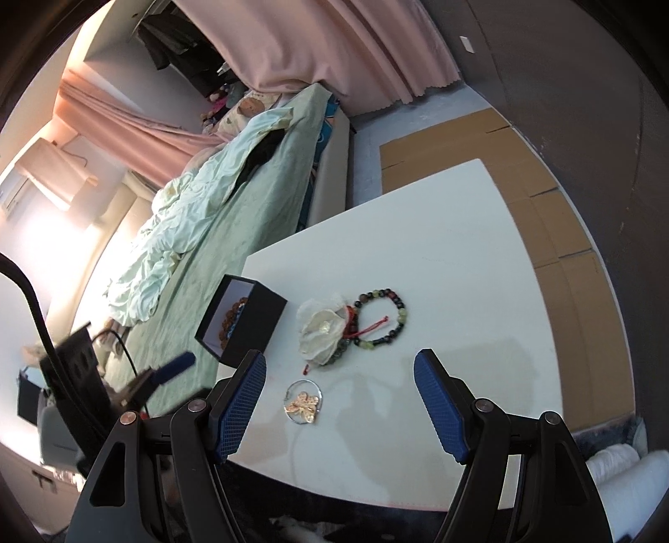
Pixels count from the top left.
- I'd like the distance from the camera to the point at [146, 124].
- ~1.290m
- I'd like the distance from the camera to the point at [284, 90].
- ~1.186m
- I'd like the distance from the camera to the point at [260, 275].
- ~0.424m
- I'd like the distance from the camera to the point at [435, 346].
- ~0.205m
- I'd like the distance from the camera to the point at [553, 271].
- ~0.503m
